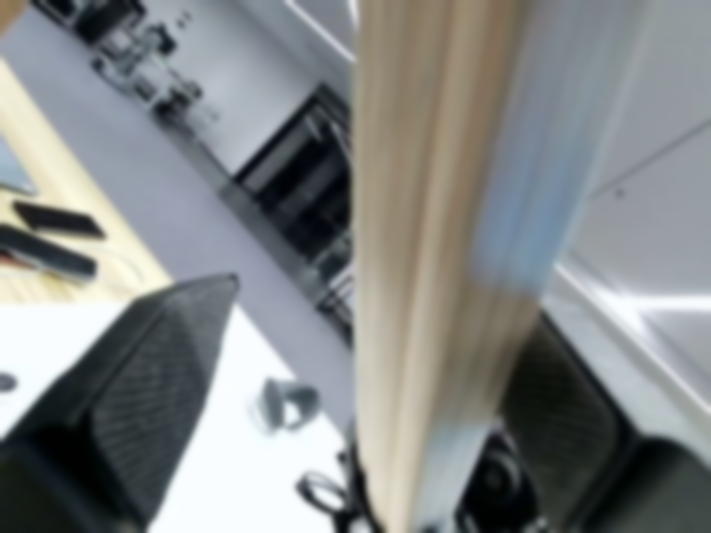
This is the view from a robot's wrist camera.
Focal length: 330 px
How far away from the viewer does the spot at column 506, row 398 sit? 6.7 cm, roughly.
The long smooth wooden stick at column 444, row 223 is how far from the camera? About 4.4 cm from the camera.
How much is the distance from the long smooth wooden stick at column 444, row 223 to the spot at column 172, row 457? I'd say 7.0 cm.
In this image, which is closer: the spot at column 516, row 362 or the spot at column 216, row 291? The nearer one is the spot at column 516, row 362.
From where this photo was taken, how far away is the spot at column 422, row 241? Its depth is about 4.6 cm.
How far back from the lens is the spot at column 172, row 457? It's about 6.8 cm away.
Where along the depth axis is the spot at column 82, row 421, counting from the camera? 4.6 cm from the camera.
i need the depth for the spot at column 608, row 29 Approximately 3.6 cm.
